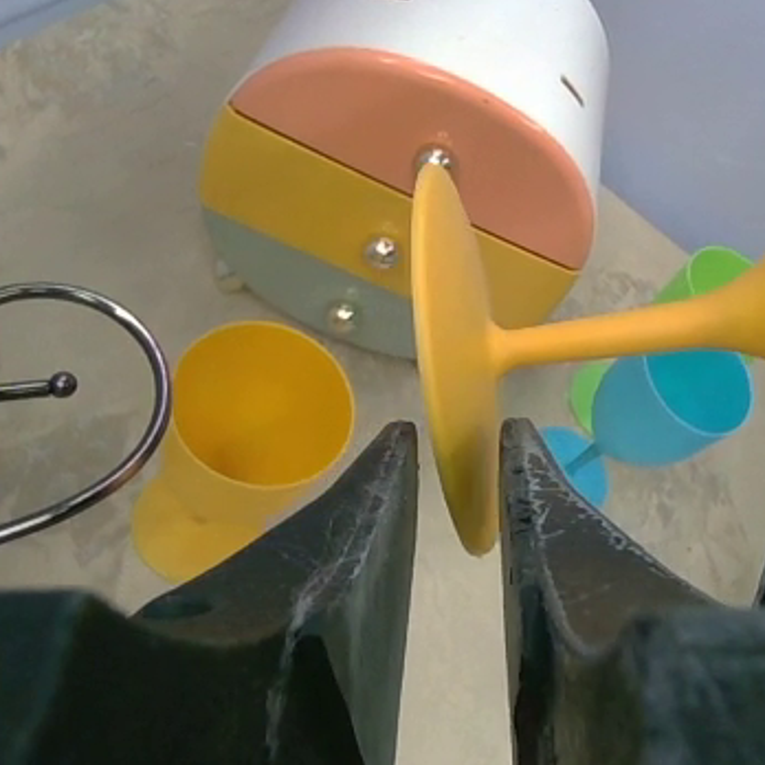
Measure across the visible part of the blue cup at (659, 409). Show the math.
Actual size ≈ 10.0 cm
Edge pixels: (592, 417), (749, 400)
Size in pixels = sqrt((749 - 592)^2 + (417 - 400)^2) = 158 px
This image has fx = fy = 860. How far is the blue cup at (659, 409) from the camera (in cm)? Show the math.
Depth = focal length * actual size / size in pixels = 860 * 10.0 / 158 = 54.4 cm
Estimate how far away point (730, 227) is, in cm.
86.3
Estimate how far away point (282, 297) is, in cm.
56.9
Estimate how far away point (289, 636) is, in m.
0.060
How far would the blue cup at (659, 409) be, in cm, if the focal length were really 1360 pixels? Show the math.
Depth = focal length * actual size / size in pixels = 1360 * 10.0 / 158 = 86.1 cm
